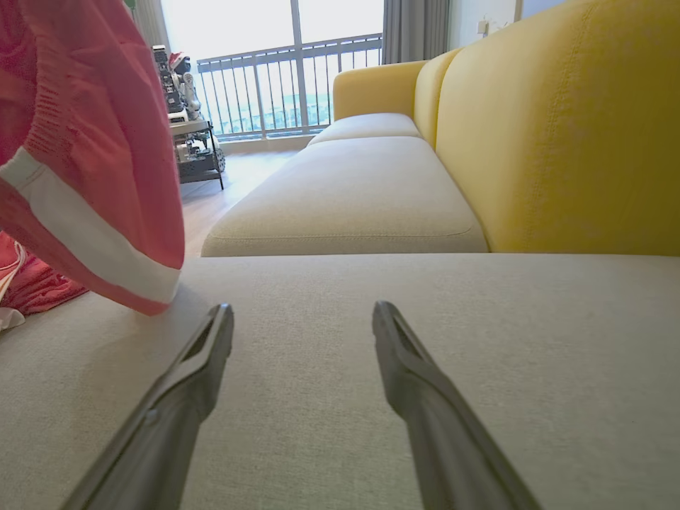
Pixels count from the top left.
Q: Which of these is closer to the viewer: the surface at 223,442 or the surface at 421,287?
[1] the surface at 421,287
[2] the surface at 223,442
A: 2
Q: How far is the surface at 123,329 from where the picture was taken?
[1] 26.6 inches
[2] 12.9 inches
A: 2
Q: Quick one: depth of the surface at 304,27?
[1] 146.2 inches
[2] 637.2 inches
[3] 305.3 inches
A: 1
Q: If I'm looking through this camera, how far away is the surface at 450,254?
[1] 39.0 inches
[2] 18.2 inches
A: 2
